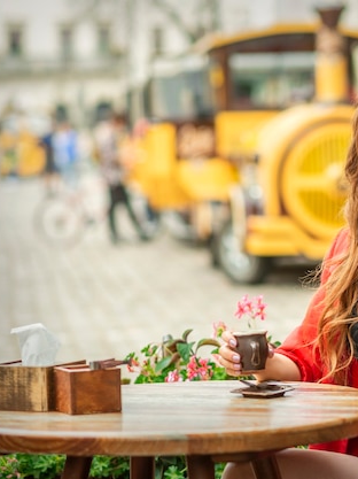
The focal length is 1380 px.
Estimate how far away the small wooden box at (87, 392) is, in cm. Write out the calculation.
Edges: (54, 389), (121, 389)
Real span ≈ 15.5 cm
Apparent span = 121 − 54 = 67 px
Depth = focal length × real span / apparent span = 1380 × 15.5 / 67 = 319.3 cm
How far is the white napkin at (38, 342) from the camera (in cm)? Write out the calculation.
Edges: (11, 330), (54, 362)
Real span ≈ 13.1 cm
Apparent span = √((54 − 11)² + (362 − 330)²) = 54 px
Depth = focal length × real span / apparent span = 1380 × 13.1 / 54 = 334.8 cm
